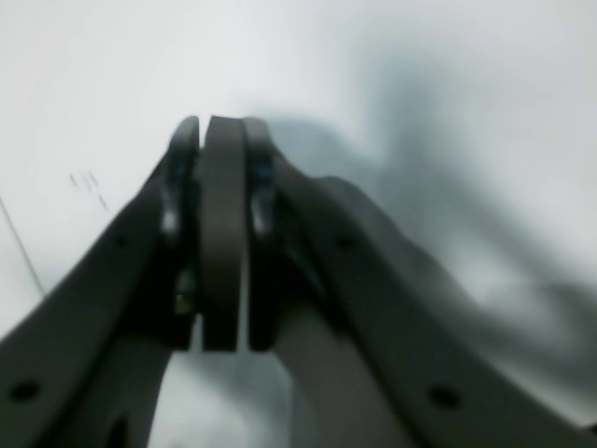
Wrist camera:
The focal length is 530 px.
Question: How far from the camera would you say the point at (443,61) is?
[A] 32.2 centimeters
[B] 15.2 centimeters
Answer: B

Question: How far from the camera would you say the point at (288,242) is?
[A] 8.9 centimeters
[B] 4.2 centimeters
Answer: A

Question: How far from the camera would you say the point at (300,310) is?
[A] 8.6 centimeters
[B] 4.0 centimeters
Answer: A

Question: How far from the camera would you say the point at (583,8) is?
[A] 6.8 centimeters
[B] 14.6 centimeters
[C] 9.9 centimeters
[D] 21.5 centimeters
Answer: B

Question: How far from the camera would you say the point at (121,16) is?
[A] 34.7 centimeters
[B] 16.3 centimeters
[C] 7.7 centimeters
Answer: B

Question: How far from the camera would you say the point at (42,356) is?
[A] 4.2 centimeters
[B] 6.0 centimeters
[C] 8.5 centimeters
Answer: B

